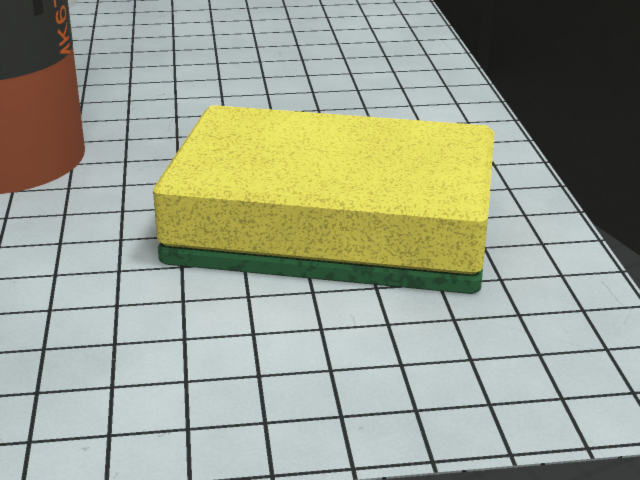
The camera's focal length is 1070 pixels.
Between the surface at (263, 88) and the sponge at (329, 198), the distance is 15.0 cm.
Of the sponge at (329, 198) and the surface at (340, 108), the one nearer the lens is the sponge at (329, 198).
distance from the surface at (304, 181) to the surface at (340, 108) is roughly 11.9 cm
